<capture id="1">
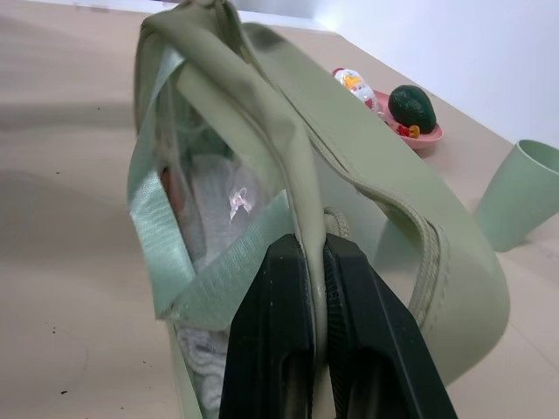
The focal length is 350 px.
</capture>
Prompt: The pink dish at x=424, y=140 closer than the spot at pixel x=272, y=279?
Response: no

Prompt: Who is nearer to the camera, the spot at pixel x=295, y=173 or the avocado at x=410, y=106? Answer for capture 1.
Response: spot at pixel x=295, y=173

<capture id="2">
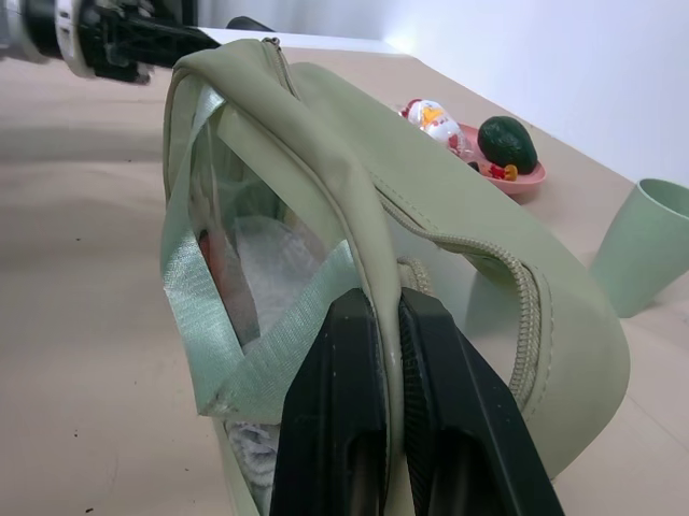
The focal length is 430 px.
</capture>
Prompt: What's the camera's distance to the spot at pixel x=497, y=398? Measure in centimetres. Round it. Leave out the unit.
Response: 7

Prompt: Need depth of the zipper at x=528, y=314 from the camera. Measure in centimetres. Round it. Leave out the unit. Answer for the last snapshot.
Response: 9

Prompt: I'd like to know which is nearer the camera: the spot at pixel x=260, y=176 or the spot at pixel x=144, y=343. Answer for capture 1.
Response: spot at pixel x=260, y=176

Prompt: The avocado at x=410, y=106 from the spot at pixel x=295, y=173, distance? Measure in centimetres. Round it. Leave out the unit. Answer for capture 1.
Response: 50

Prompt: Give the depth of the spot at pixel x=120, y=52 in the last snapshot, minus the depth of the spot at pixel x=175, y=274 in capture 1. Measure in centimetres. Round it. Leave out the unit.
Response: 13

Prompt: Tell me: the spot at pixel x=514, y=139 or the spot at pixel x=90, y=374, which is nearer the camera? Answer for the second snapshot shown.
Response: spot at pixel x=90, y=374

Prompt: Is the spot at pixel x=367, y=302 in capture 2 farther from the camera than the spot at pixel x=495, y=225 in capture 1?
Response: no

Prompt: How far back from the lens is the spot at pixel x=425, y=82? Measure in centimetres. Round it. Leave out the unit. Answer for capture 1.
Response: 76

